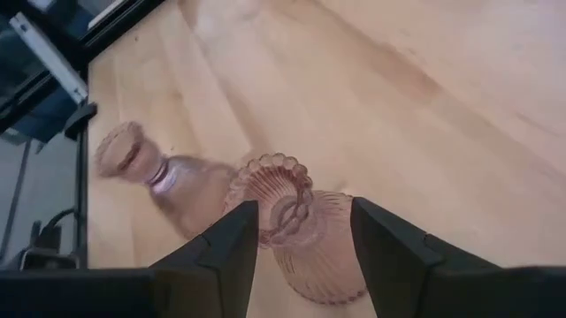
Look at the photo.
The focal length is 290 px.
### Say how far the surface at (x=466, y=109) is from the surface at (x=496, y=228).
Looks like 7.8 centimetres.

### Say how far the surface at (x=426, y=276) is from the surface at (x=426, y=163).
Looks like 13.6 centimetres.

### Say how far the surface at (x=302, y=296) is from the surface at (x=86, y=268).
Looks like 21.6 centimetres.

### Give the depth of the surface at (x=426, y=276) relative to the camera.
6.1 centimetres or so.

### What distance separates the surface at (x=302, y=296) from the camera?
That's 17.5 centimetres.

### What distance is the surface at (x=461, y=208) from the camera at?
It's about 16.1 centimetres away.

### Please compare the surface at (x=86, y=268) and the surface at (x=496, y=228) and say which is nearer to the camera.
The surface at (x=496, y=228) is in front.

### Given 23 centimetres, is the surface at (x=426, y=163) nearer the camera than that? (Y/N)
Y

